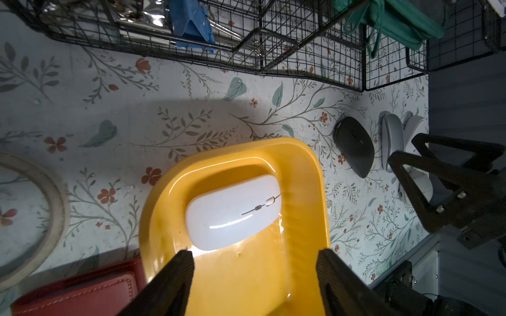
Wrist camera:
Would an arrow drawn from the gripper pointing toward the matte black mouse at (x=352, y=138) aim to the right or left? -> Right.
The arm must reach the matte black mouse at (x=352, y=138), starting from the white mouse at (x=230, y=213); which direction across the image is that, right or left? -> Right.
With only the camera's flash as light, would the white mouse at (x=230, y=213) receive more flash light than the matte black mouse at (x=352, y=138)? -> Yes.
